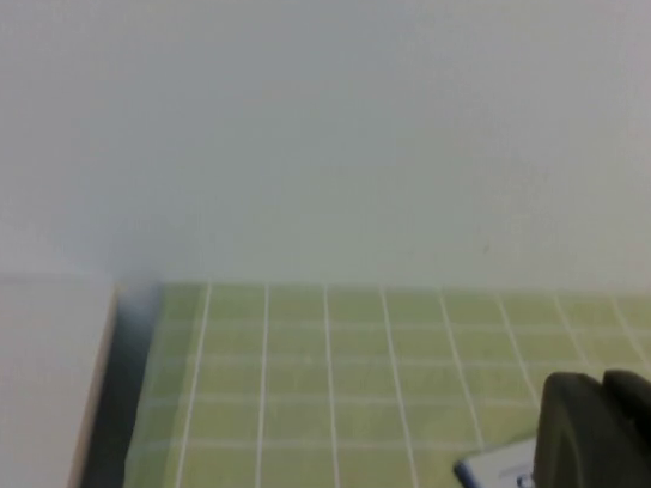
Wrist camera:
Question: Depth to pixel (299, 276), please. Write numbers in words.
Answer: sixty-seven centimetres

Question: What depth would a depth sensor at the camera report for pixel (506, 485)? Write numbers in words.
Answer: forty-nine centimetres

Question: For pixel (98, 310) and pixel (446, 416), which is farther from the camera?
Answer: pixel (98, 310)

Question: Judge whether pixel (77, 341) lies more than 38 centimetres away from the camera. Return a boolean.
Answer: true

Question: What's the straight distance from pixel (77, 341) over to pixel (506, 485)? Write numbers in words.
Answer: thirty-five centimetres

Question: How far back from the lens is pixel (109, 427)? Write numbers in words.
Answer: sixty-five centimetres

